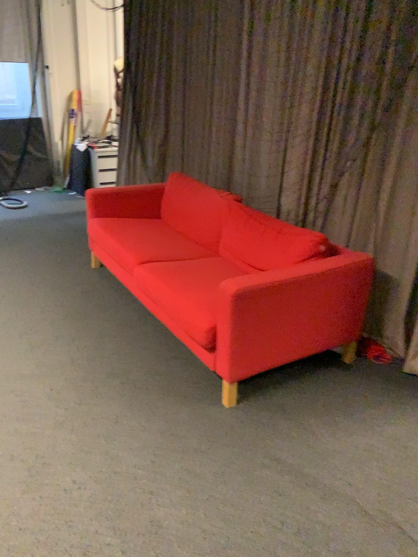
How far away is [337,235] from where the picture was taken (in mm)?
2791

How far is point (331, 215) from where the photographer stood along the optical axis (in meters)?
2.81

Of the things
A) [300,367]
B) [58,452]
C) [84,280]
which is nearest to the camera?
[58,452]

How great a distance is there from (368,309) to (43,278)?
236cm

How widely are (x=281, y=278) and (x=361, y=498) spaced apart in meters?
0.93

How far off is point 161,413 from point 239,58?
2.62m

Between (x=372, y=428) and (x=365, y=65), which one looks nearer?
(x=372, y=428)

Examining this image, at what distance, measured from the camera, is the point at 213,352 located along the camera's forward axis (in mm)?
2211

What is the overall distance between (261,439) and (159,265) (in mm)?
1189

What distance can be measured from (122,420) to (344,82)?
2129mm

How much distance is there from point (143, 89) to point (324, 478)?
3.94 m

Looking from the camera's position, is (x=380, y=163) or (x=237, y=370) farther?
(x=380, y=163)

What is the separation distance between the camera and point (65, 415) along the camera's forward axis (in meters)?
2.13

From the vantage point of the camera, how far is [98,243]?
3.52 meters

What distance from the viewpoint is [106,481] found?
180cm

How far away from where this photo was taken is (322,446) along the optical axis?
2014 millimetres

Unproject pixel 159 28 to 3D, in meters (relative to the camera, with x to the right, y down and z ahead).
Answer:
(-0.45, -2.24, 4.26)

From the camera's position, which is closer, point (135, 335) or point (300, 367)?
point (300, 367)

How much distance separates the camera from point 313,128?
281 cm

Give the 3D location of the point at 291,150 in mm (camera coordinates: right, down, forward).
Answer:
(541, -791, 2998)

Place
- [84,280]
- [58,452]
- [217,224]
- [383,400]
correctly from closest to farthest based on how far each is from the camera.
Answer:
[58,452], [383,400], [217,224], [84,280]

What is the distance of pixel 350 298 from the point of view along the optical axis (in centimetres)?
238

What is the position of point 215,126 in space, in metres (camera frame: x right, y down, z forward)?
(0.06, -1.21, 3.85)
